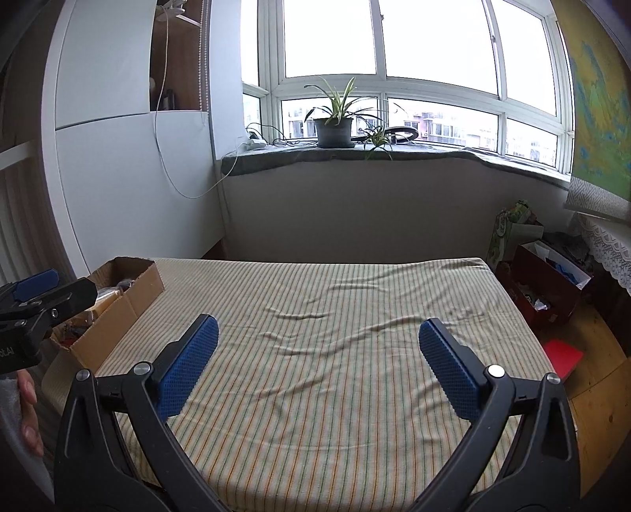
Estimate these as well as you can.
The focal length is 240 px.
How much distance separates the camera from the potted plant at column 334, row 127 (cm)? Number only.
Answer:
78.2
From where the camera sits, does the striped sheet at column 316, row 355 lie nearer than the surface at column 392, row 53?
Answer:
Yep
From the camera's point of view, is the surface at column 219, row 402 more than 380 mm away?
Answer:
Nope
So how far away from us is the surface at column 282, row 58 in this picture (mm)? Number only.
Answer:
1196
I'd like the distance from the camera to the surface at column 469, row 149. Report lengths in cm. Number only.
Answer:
113.3
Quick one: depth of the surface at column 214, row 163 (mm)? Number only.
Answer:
833
